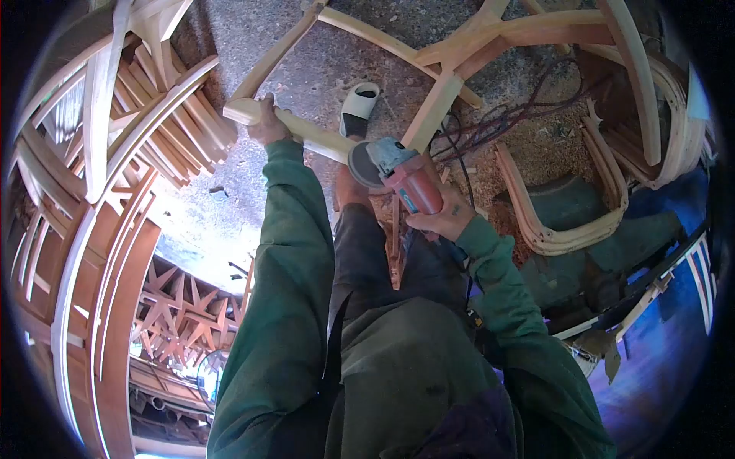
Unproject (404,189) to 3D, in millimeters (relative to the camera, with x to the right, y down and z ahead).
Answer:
(64, -49, 373)

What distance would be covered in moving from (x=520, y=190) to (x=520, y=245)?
0.35 metres

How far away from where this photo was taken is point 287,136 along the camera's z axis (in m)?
0.38

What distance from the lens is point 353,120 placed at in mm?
834

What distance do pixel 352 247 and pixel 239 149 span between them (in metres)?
0.81

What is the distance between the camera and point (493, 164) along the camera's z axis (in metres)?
0.99

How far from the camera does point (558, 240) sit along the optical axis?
0.66 metres

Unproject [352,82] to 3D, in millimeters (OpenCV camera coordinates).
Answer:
(-41, -499, 750)

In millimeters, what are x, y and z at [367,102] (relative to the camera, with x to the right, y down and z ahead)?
(11, -429, 784)

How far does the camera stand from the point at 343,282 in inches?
20.27

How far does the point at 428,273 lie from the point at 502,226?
765 millimetres

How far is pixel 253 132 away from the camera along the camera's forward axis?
0.38 m

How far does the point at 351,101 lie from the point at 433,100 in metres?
0.44

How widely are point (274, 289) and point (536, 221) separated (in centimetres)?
89.8

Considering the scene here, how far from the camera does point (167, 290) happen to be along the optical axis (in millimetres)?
2011

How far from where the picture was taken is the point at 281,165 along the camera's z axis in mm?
359

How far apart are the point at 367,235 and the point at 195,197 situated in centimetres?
126.4

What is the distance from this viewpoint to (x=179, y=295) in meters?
1.96
